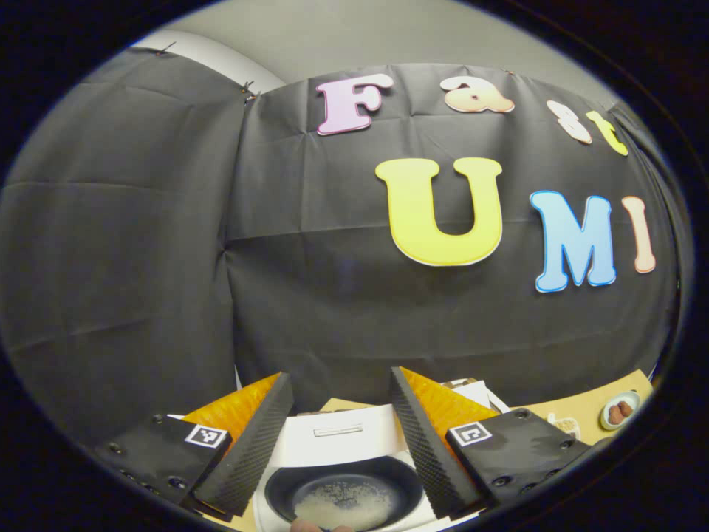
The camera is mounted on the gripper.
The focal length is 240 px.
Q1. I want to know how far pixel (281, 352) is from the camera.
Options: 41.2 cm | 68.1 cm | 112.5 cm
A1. 68.1 cm

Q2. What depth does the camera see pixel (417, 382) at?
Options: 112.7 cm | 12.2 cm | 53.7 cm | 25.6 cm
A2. 12.2 cm

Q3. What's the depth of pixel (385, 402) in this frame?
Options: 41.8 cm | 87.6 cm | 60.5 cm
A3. 60.5 cm

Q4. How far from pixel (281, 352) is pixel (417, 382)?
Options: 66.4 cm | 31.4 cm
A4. 66.4 cm

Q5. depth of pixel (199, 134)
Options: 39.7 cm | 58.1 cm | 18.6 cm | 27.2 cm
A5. 58.1 cm

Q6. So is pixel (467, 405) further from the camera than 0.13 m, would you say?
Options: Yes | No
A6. No

